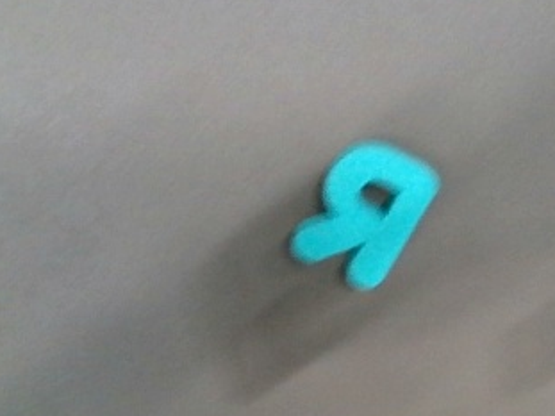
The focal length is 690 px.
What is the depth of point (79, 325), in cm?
19.2
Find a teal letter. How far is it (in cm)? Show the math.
Location: (366, 216)
Opposite edges: (343, 252), (400, 149)
Apparent span = √((400 - 343)² + (252 - 149)²) = 118 px
Real span ≈ 2.9 cm
Depth = focal length · real span / apparent span = 690 · 2.9 / 118 = 17.0 cm
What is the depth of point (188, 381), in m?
0.198
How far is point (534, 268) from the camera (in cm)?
18.6
